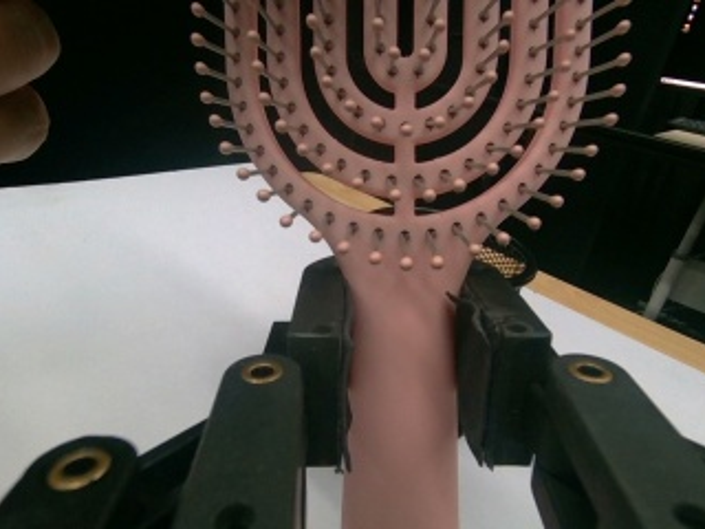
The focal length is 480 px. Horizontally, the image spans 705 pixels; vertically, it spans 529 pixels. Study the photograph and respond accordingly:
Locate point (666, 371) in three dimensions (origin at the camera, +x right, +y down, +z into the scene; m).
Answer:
(0.226, 0.077, 0.341)

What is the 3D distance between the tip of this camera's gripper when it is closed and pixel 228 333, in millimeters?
215

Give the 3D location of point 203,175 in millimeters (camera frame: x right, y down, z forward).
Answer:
(-178, -107, 572)

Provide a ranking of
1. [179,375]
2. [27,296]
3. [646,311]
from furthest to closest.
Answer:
[646,311] → [27,296] → [179,375]

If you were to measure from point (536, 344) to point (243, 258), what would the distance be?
1.148 feet

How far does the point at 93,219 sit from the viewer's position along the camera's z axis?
41.8 cm

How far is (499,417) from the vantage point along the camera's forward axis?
0.076 meters

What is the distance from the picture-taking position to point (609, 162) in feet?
4.631

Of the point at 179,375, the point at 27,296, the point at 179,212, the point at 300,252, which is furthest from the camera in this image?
the point at 179,212

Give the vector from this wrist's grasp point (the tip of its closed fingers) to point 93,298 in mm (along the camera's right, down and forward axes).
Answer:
(-181, 14, 204)

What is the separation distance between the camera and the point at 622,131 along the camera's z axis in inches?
38.10

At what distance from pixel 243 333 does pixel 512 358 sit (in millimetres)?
255

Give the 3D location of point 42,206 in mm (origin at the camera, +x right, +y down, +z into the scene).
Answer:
(-276, -52, 425)

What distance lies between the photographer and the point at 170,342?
0.289m

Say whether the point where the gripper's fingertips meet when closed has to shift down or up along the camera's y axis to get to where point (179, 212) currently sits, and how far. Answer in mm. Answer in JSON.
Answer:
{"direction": "up", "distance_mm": 59}

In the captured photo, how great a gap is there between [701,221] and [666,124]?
0.316m

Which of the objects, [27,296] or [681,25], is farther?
[681,25]

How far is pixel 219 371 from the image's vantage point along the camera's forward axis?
10.75 inches

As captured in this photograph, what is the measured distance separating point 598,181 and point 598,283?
0.391 m

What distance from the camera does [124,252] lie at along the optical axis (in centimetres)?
37.8

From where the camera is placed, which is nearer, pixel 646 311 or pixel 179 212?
pixel 179 212

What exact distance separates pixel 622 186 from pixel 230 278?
143.0cm

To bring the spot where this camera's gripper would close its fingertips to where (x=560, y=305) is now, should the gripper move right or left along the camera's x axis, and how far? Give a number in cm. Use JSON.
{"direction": "right", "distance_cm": 17.1}

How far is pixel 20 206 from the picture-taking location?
16.53 inches

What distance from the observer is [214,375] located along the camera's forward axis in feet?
0.882

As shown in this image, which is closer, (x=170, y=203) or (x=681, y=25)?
(x=170, y=203)

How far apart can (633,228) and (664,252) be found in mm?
122
